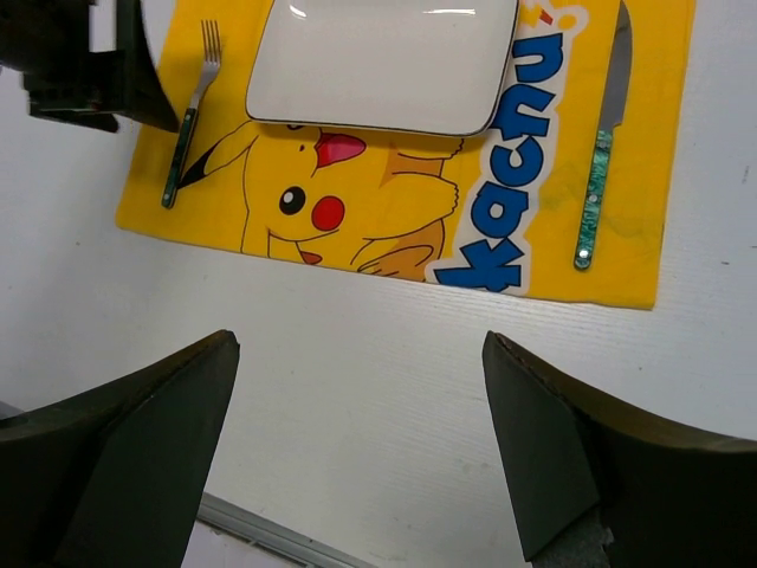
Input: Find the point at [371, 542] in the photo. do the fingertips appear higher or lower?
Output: Higher.
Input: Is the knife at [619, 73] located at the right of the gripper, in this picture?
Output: Yep.
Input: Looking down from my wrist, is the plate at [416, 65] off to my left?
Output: Nope.
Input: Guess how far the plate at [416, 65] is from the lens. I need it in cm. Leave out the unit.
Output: 42.4
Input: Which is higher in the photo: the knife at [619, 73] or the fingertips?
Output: The knife at [619, 73].
